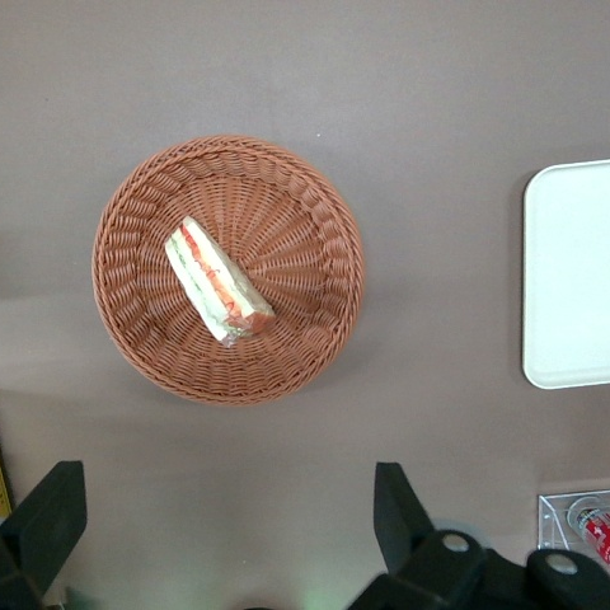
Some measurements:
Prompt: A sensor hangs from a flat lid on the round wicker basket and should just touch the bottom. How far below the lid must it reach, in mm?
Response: About 45mm

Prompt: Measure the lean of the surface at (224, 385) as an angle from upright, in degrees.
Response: About 35 deg

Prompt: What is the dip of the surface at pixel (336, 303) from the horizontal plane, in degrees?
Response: About 60 deg

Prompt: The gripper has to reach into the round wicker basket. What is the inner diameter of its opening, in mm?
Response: About 277mm

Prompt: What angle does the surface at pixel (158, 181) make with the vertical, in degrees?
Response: About 30 deg

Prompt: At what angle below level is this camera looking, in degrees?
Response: About 77 deg

